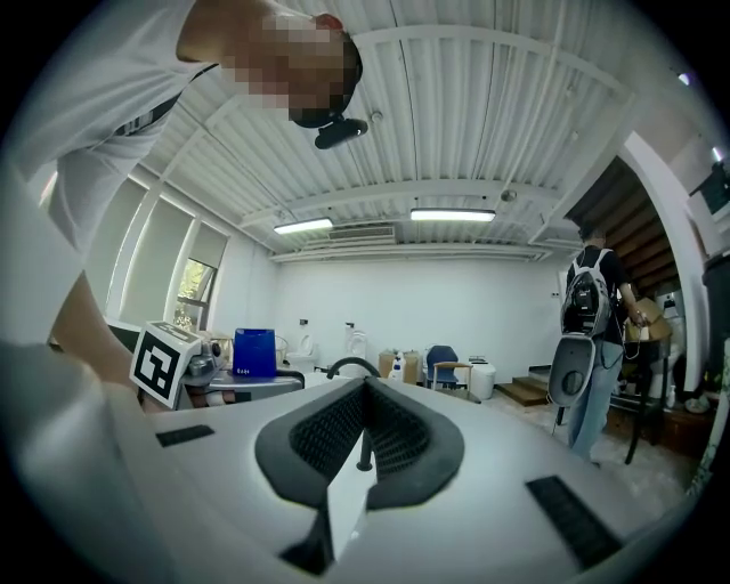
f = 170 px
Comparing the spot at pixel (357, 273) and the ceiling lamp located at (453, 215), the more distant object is the spot at pixel (357, 273).
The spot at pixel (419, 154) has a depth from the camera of 1.58 meters.
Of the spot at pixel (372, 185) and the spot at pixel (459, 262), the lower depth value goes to the spot at pixel (372, 185).
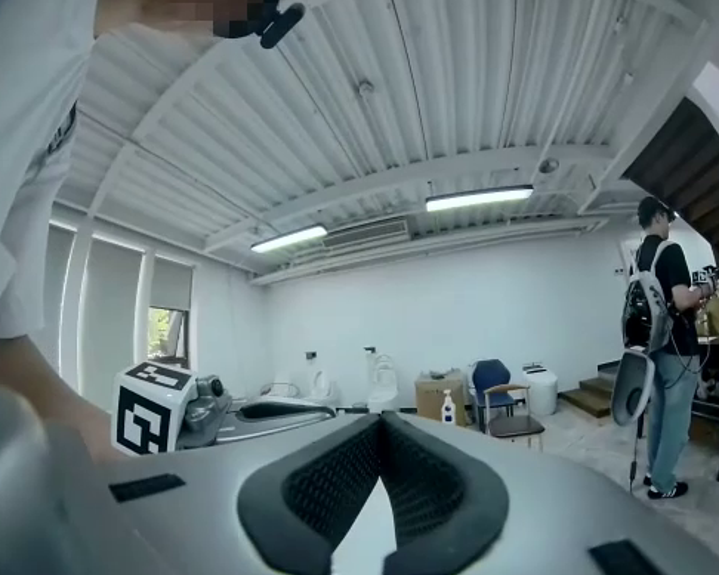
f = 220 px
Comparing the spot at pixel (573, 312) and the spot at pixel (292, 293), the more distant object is the spot at pixel (292, 293).
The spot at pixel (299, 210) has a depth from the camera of 2.44 meters.
